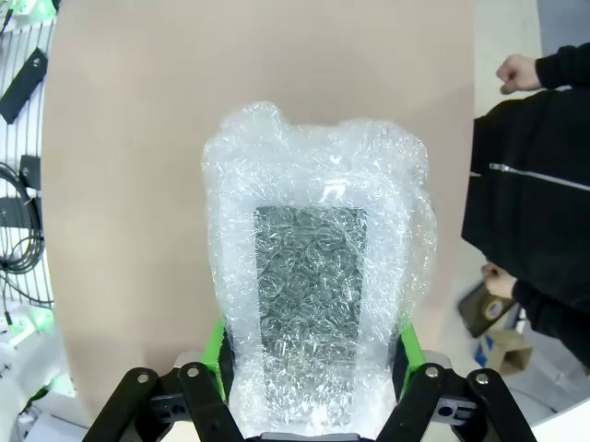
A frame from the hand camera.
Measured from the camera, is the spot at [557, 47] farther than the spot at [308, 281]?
Yep
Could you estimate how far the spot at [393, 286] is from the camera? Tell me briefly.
Approximately 11.7 centimetres.
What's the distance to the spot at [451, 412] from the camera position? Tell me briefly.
About 9.1 centimetres.
